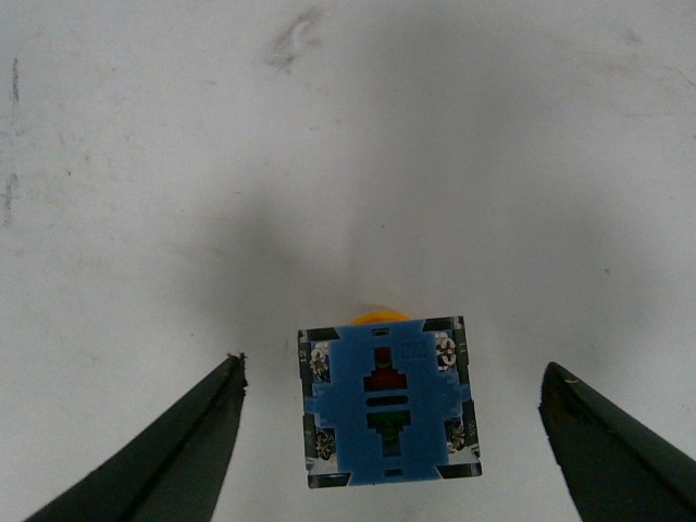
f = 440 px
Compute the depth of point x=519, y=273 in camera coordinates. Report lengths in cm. 16.0 centimeters or so.
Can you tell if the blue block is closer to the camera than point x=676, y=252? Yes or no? yes
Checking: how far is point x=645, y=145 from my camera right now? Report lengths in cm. Estimated at 16.4 centimeters.
